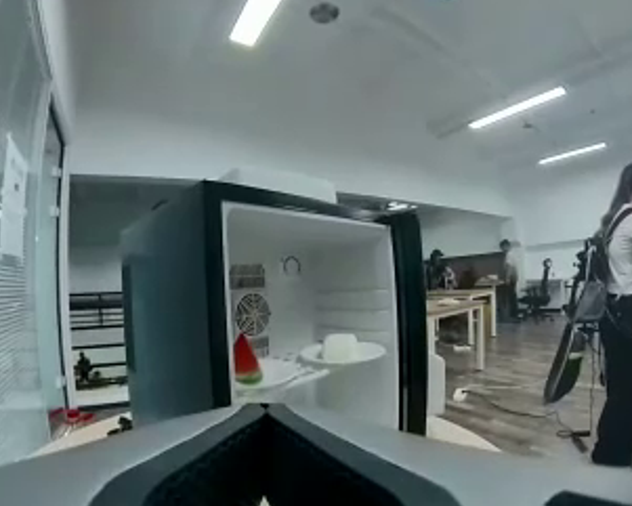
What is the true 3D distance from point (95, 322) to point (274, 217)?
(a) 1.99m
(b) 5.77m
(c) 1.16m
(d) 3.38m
d
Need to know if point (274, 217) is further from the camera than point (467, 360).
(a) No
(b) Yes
a
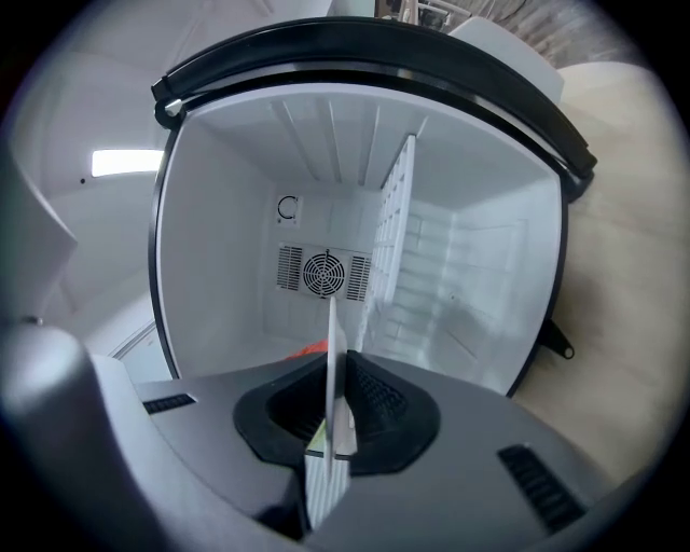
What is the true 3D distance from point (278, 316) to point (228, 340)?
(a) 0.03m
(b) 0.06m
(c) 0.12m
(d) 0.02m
c
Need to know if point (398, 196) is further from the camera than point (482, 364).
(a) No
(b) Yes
a
